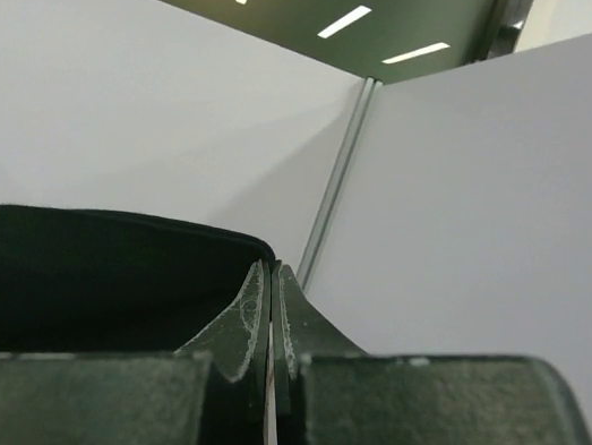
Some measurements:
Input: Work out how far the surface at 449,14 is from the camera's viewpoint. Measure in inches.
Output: 57.1 in
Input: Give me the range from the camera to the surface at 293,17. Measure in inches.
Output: 57.0 in
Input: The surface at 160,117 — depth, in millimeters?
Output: 775 mm
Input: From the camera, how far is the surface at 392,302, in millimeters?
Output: 592 mm
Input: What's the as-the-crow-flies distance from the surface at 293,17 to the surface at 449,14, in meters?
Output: 0.514 m
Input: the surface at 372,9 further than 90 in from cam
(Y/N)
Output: N
